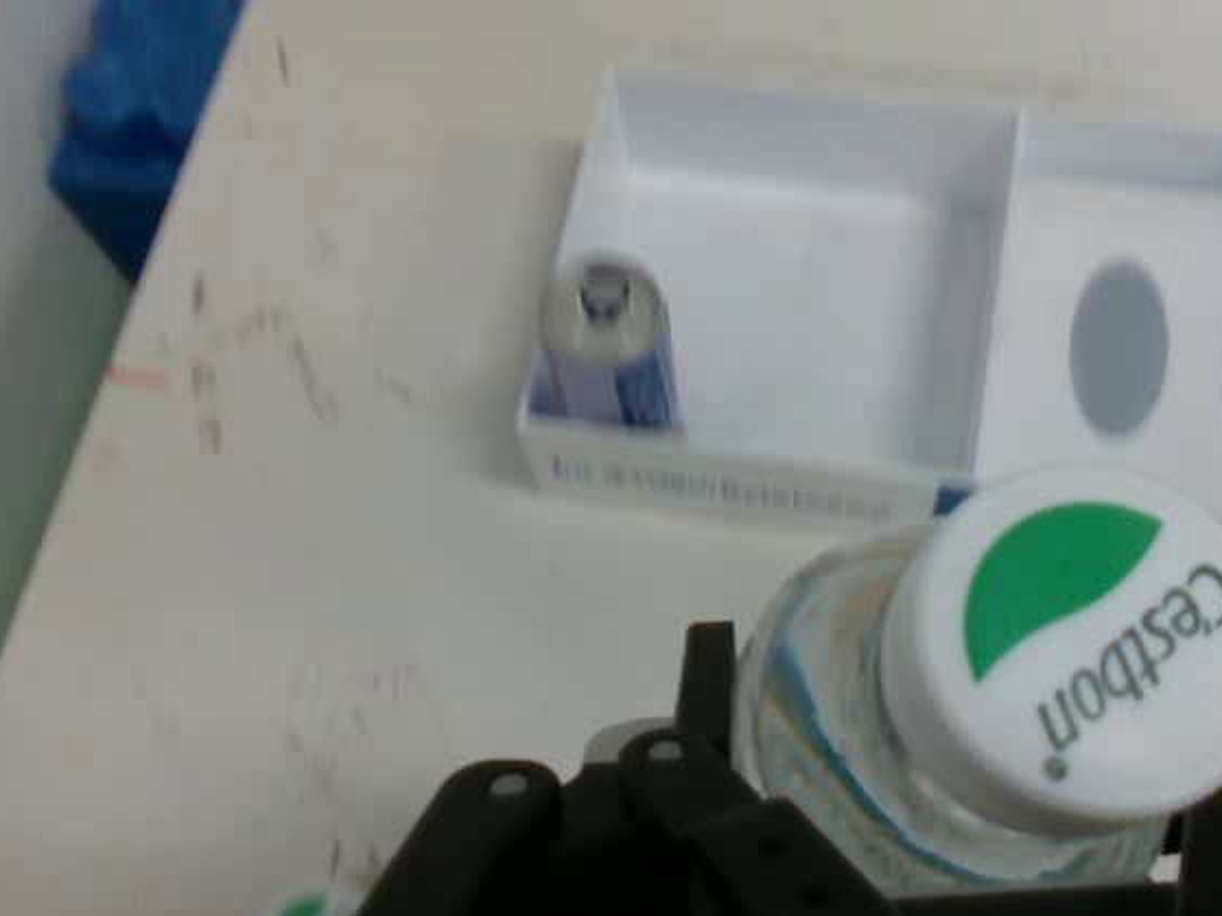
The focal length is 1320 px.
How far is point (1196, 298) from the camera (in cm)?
56.0
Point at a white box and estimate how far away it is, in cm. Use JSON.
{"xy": [875, 272], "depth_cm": 65.1}
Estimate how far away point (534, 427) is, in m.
0.55
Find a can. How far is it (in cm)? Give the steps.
Location: (604, 307)
Opposite edges: (597, 257), (616, 425)
Size in pixels = √((616 - 597)² + (425 - 257)²) = 169 px
Physical size ≈ 6.8 cm
Distance = focal length · physical size / size in pixels = 1320 · 6.8 / 169 = 53.1 cm
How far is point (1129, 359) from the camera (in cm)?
55.2
